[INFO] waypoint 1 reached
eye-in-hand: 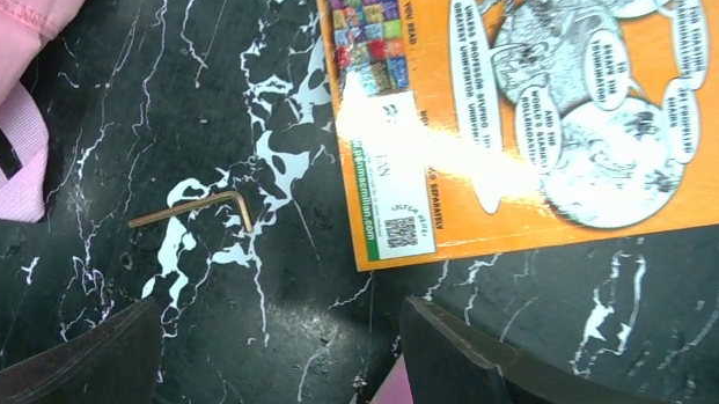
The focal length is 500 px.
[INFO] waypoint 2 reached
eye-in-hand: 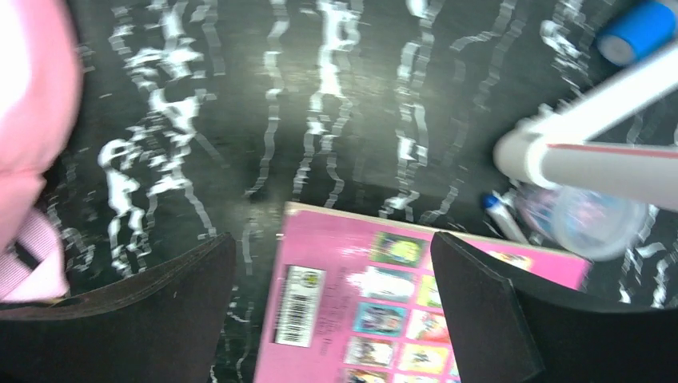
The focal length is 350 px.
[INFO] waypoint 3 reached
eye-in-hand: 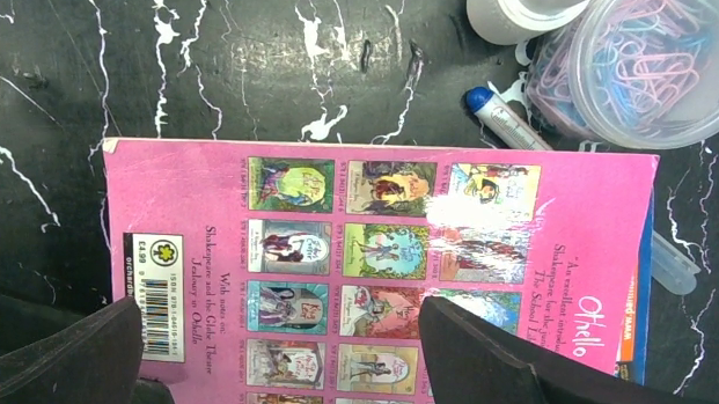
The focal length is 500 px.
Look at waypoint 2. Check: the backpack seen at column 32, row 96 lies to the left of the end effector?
Yes
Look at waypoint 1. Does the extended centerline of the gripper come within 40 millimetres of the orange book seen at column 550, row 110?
No
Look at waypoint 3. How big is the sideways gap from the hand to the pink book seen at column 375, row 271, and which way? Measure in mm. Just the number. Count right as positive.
35
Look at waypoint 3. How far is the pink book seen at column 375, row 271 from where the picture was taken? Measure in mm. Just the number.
190
